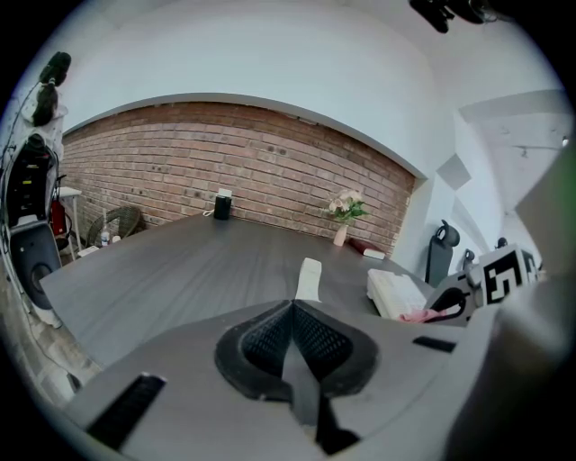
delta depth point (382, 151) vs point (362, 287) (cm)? Something like 34.8 centimeters.
